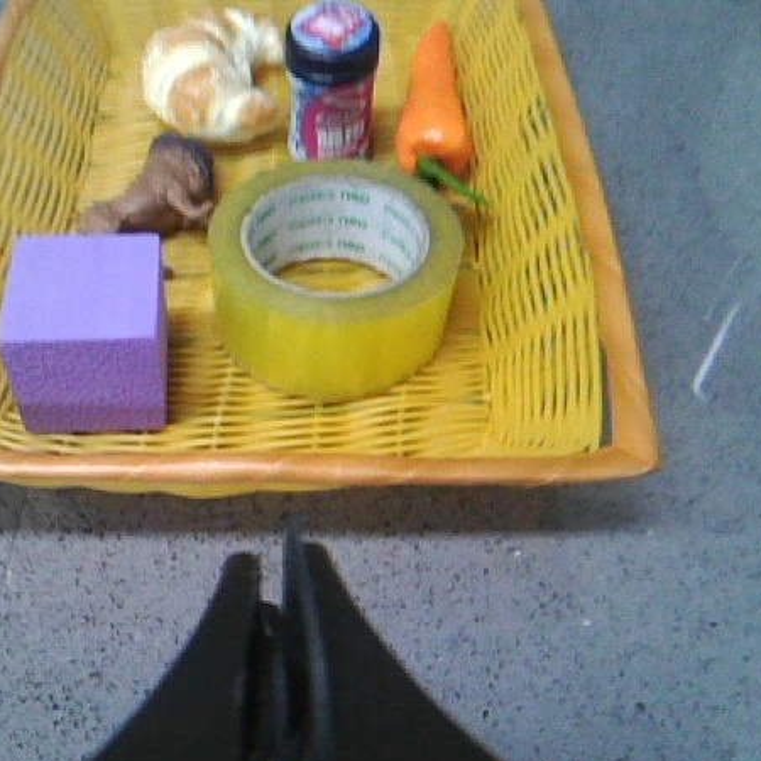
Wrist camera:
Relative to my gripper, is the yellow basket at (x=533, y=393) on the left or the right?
right
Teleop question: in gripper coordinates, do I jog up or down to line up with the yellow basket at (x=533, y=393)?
down
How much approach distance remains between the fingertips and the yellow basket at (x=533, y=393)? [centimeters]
21.5
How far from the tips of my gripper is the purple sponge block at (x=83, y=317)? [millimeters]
218
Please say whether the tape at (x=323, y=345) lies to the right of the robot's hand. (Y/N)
Y
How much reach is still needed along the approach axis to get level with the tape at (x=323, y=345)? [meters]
0.223
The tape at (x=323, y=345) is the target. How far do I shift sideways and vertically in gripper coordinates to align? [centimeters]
right 2.0 and down 3.2
